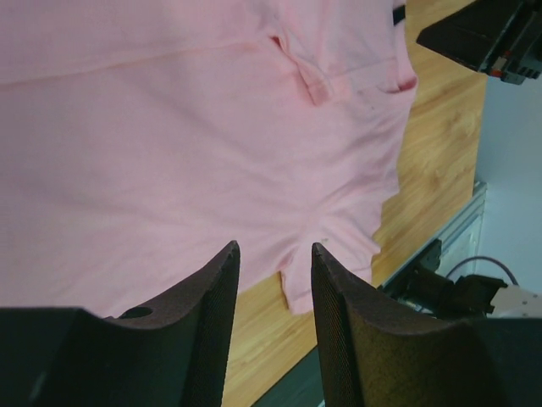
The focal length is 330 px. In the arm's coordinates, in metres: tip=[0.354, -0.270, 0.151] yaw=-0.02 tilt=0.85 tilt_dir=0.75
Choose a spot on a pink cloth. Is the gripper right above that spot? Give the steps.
Pink cloth: at (168, 135)
Going straight down, the gripper lands at: (161, 189)
Gap right in the image ≈ 0.008 m
Gap up in the image ≈ 0.039 m
Image right, in the arm's axes = (cos(yaw), sin(yaw)) = (cos(-0.02), sin(-0.02)) = (1.000, -0.020)
Image up, in the arm's axes = (-sin(yaw), cos(yaw)) = (0.020, 1.000)
Move = gap right × image right + gap up × image up = 0.008 × (1.000, -0.020) + 0.039 × (0.020, 1.000) = (0.009, 0.039) m
Target = tip + move = (0.354, -0.270) + (0.009, 0.039) = (0.363, -0.231) m
Distance to move = √(0.009² + 0.039²) = 0.040 m
Lined up (within 0.02 m)? 0.040 ≥ 0.02, so no
